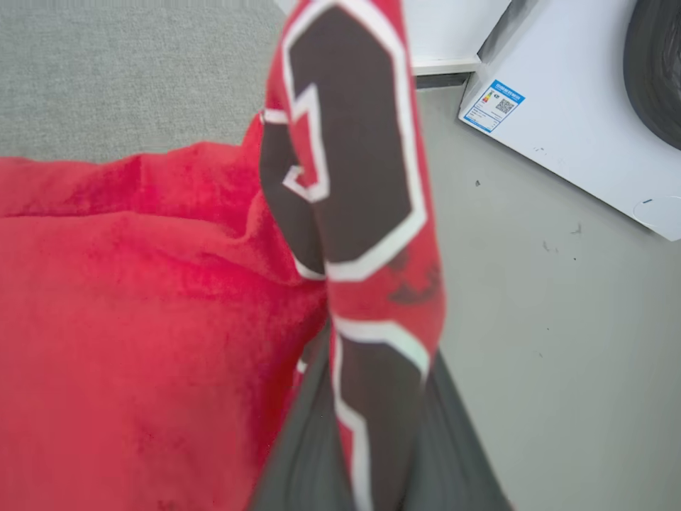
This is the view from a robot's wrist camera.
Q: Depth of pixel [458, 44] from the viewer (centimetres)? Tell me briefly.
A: It's 67.4 cm away.
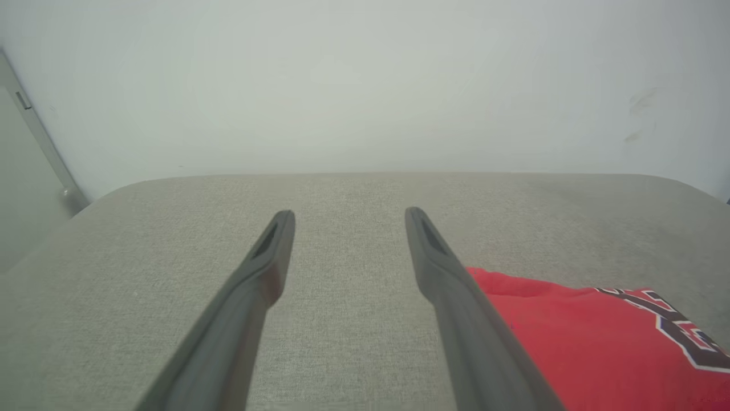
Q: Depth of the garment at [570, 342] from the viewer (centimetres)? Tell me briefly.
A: It's 19.6 cm away.
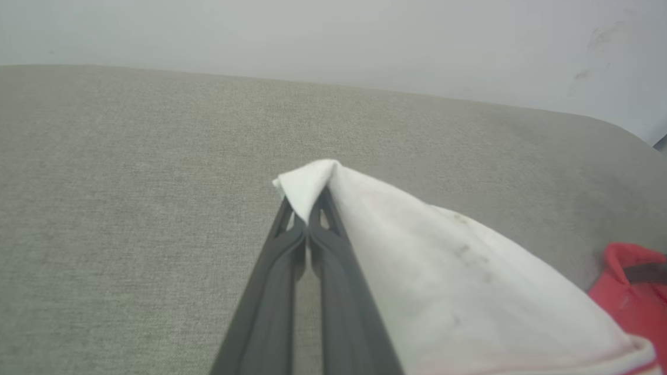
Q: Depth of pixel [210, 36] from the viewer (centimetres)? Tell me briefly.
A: It's 48.9 cm away.
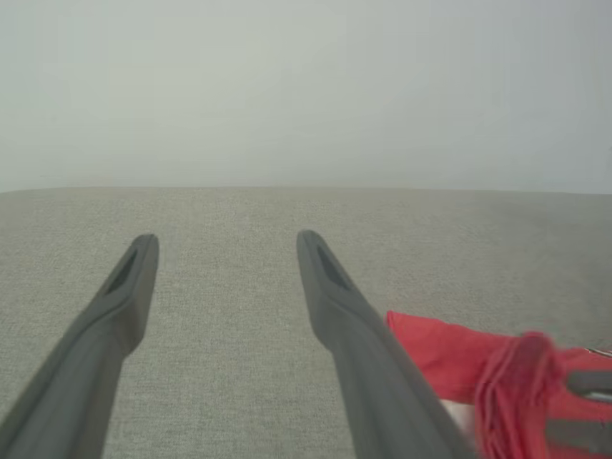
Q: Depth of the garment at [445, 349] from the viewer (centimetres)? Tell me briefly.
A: It's 26.5 cm away.
